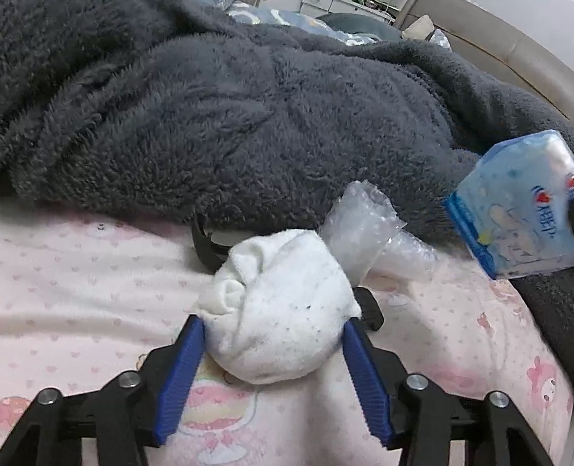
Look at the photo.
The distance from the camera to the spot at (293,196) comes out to 160 mm.
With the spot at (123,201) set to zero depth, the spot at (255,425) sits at -37 mm.
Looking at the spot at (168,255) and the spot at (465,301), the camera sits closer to the spot at (168,255).
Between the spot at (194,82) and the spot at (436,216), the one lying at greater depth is the spot at (436,216).
